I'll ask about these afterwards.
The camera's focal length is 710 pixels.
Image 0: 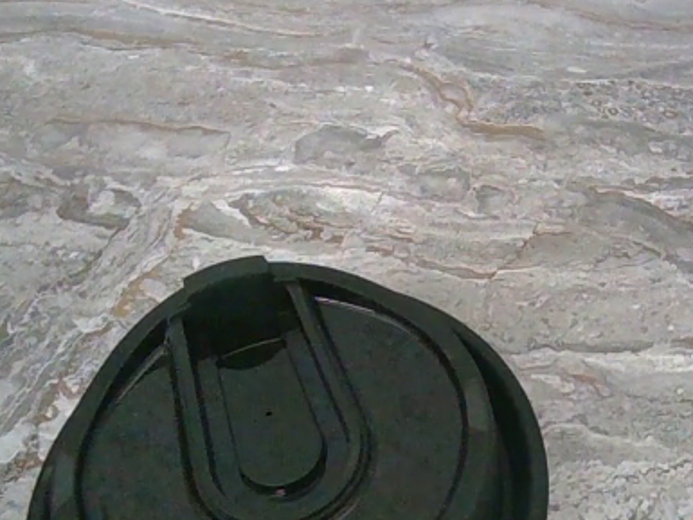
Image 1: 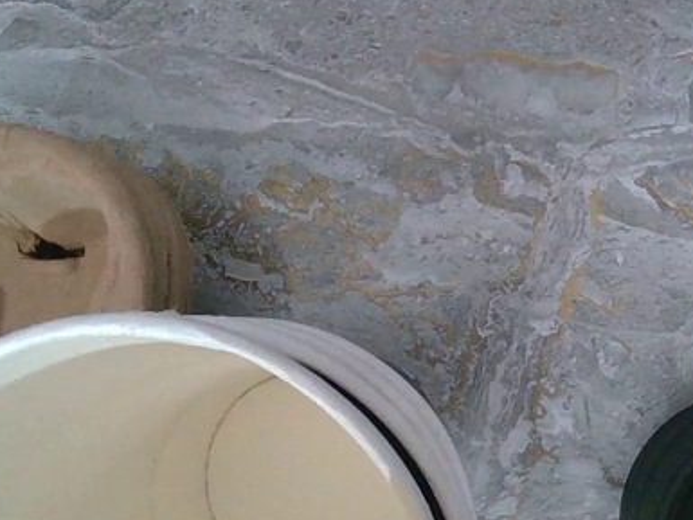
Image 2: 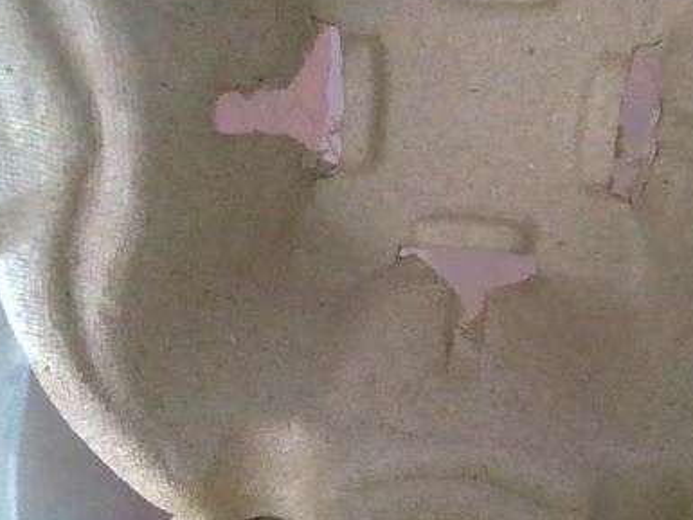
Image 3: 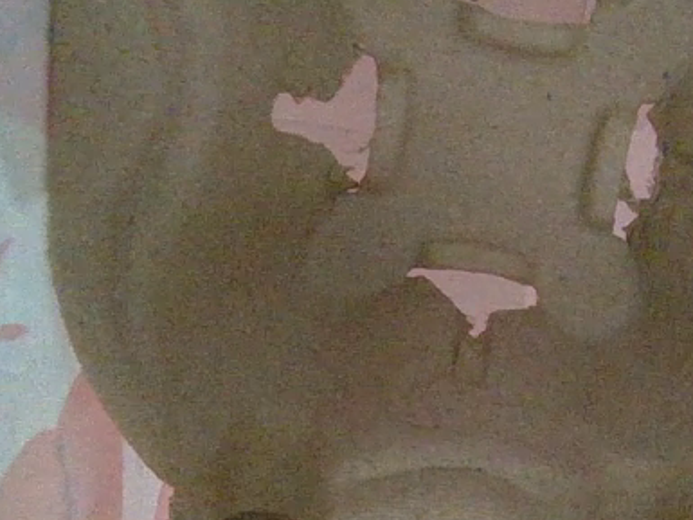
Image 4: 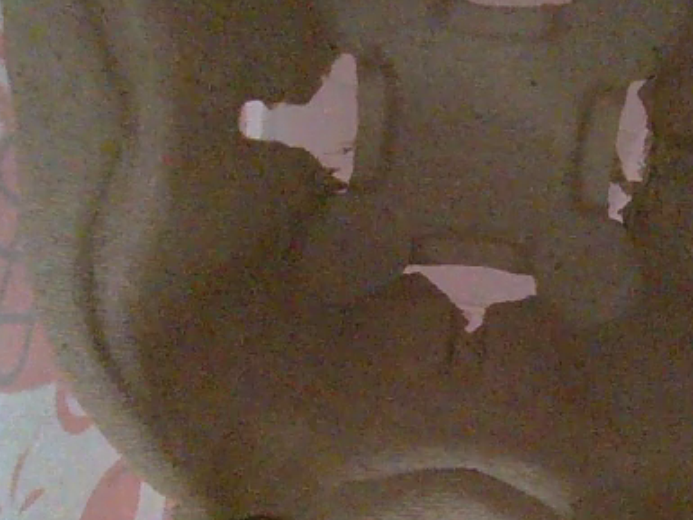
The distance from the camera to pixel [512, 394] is 9.4 cm.
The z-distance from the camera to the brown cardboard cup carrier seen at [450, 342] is 10.1 cm.
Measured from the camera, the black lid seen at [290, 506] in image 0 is 10.3 cm away.
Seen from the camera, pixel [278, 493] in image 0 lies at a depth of 10.5 cm.
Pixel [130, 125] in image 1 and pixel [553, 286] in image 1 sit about 16.0 cm from each other.
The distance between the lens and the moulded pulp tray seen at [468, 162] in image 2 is 9.9 cm.
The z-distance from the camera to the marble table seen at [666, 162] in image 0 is 23.3 cm.
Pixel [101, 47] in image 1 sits 27.1 cm from the camera.
